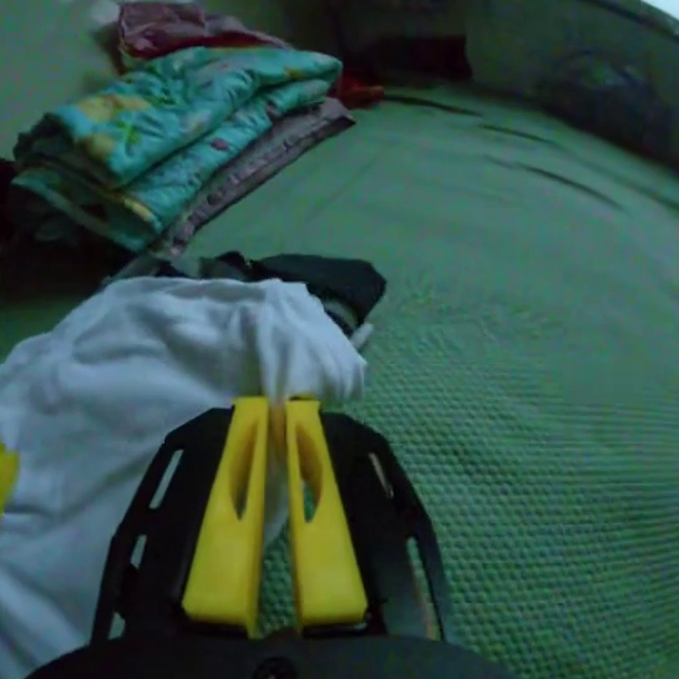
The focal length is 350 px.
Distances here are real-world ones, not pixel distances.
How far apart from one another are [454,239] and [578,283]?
5.10 inches

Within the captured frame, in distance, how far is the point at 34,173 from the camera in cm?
30.9

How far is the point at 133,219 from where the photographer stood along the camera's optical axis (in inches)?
12.89

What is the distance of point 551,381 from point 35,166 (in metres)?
0.587

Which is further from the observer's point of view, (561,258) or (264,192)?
(264,192)

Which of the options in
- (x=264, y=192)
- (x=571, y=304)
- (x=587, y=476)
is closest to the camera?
(x=587, y=476)

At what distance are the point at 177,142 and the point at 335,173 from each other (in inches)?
8.68

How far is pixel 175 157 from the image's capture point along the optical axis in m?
0.356

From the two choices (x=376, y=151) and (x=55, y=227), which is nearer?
(x=55, y=227)

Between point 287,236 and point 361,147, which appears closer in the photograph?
point 287,236

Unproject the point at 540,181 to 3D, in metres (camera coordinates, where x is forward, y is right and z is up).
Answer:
(0.457, 0.294, 0.239)

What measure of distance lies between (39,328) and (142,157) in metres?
0.220

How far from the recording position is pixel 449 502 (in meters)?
0.178

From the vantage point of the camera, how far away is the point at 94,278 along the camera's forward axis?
1.138 ft

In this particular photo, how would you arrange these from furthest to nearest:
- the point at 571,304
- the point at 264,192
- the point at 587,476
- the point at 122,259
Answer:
the point at 264,192
the point at 122,259
the point at 571,304
the point at 587,476

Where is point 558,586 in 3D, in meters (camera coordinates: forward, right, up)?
(0.142, 0.128, -0.125)

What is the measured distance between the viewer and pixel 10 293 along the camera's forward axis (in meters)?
0.358

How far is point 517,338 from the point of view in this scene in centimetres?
25.7

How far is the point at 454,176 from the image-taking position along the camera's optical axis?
18.08 inches

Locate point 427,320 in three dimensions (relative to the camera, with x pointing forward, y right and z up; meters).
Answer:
(0.272, 0.068, 0.016)

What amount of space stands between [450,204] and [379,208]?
85 mm

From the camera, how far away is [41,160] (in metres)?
0.312

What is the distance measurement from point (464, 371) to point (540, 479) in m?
0.087
